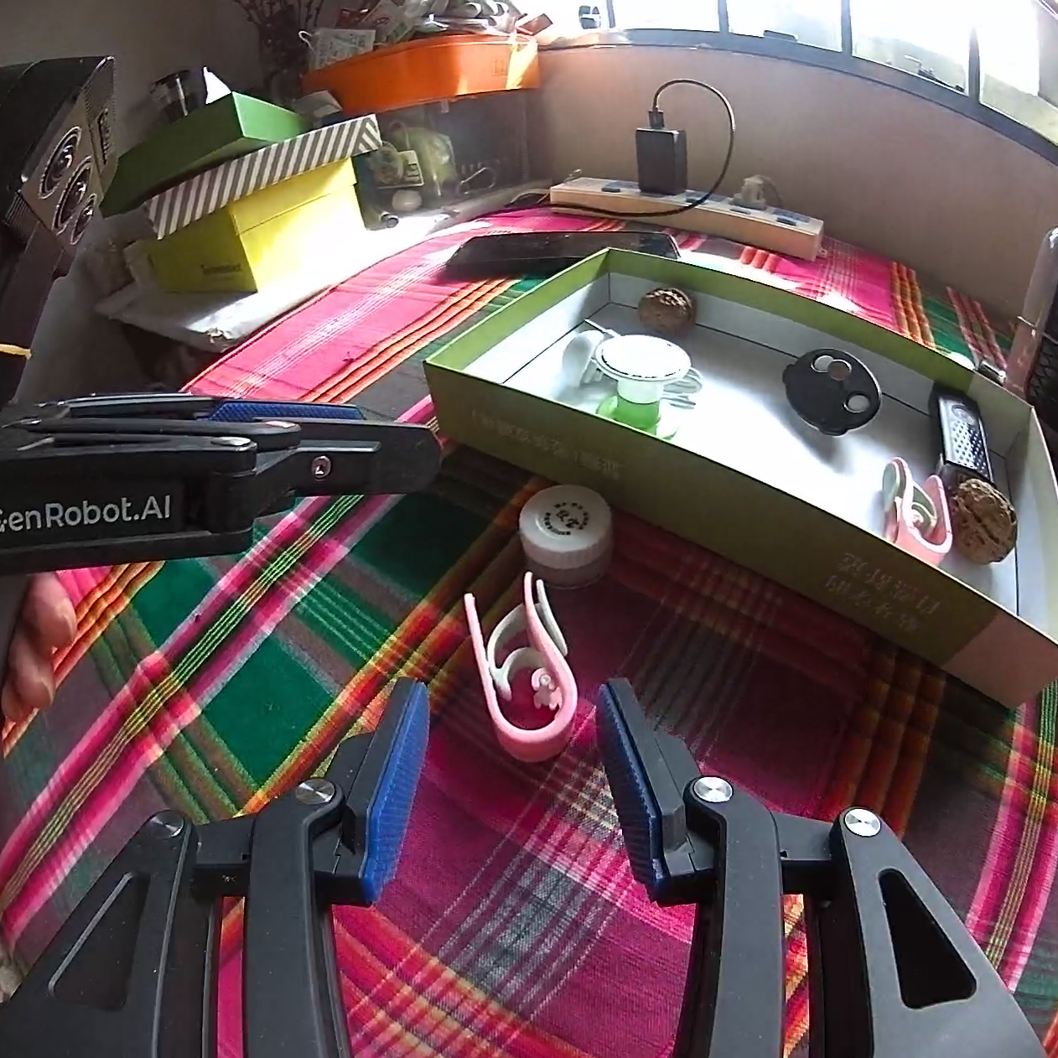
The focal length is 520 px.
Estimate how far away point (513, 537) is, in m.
0.171
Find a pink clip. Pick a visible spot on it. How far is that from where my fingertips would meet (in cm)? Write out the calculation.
Where the fingertips would meet: pixel (511, 704), depth: about 12.9 cm
Pink clip: pixel (546, 656), depth: about 12.7 cm
Ahead = object depth - fingertip depth = 12.7 - 12.9 = -0.2 cm
Right of the fingertips: about 0.9 cm
Down from the fingertips: about -1.3 cm
Total distance = sqrt(ahead^2 + right^2 + down^2) = sqrt((-0.2)^2 + 0.9^2 + (-1.3)^2) = 1.6 cm
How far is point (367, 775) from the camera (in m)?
0.082
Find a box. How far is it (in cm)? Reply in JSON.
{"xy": [746, 482], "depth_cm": 12.7}
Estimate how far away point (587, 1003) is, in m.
0.085
